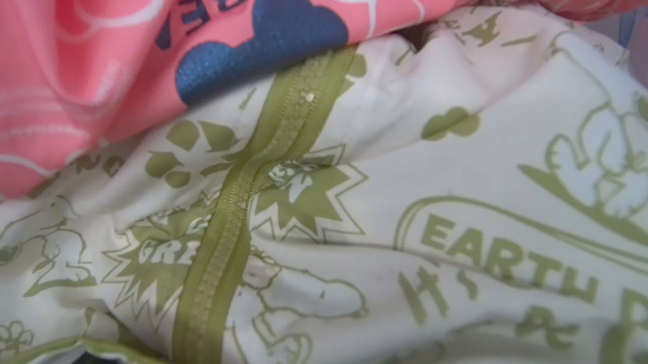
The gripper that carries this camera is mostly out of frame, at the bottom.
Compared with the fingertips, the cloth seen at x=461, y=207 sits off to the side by 4.0 cm right.
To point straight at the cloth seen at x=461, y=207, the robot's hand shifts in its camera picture up.
